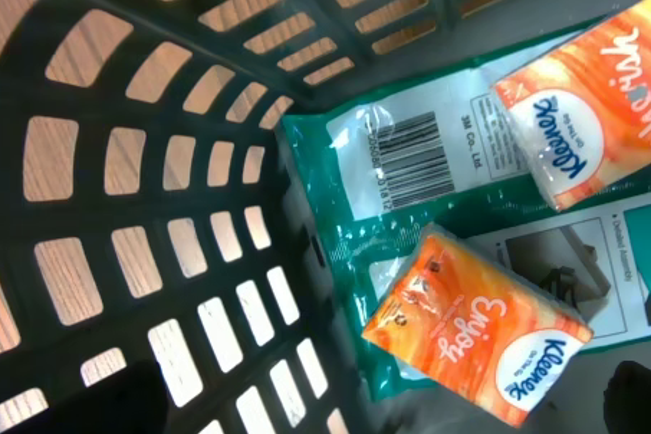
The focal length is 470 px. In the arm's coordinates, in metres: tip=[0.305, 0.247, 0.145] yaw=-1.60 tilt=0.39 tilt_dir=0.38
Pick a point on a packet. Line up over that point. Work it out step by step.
Packet: pixel (466, 321)
Where the gripper would land: (415, 288)
Offset right in the image ≈ 0.020 m
Offset up in the image ≈ -0.012 m
Image right, in the arm's axes = (cos(yaw), sin(yaw)) = (cos(-1.60), sin(-1.60)) = (-0.029, -1.000)
Image up, in the arm's axes = (-sin(yaw), cos(yaw)) = (1.000, -0.029)
Move = offset right × image right + offset up × image up = 0.020 × (-0.029, -1.000) + (-0.012) × (1.000, -0.029) = (-0.013, -0.020) m
Goal = tip + move = (0.305, 0.247) + (-0.013, -0.020) = (0.292, 0.227) m
Distance to move = √((-0.013)² + (-0.020)²) = 0.024 m
Lined up before moving (within 0.02 m)? 0.024 ≥ 0.02, so no
